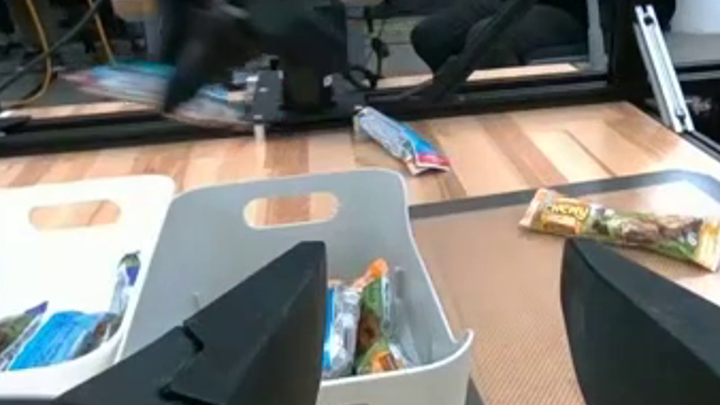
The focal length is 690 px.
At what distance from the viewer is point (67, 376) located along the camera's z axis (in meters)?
0.268

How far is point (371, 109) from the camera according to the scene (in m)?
0.719

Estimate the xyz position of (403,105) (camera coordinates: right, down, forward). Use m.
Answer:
(0.050, -0.109, 0.769)

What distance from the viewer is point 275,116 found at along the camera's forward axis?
75.0cm

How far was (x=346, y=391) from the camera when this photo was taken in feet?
0.842

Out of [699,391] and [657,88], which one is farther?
[657,88]

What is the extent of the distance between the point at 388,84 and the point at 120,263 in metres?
0.465

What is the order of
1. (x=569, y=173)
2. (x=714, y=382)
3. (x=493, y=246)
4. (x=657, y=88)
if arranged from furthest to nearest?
(x=657, y=88), (x=569, y=173), (x=493, y=246), (x=714, y=382)

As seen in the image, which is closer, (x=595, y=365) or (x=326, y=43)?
(x=595, y=365)

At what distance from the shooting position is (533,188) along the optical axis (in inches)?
22.98

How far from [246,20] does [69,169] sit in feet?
1.182

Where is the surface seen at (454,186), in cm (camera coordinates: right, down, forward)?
(8.2, -1.5, 59.5)

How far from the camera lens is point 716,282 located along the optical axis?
430mm

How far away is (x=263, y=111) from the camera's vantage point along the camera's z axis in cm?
75.9

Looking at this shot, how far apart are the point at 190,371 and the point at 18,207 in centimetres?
42.0

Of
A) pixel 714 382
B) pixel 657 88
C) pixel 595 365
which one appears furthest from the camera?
pixel 657 88

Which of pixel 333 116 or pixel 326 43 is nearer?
pixel 326 43

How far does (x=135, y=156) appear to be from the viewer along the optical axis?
2.348 ft

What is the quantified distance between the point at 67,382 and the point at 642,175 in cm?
48.8

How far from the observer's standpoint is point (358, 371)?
344 mm

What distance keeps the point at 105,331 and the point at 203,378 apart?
0.356 meters

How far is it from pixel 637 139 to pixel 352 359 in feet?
1.459

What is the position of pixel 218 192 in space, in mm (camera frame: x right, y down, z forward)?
(-85, -6, 419)
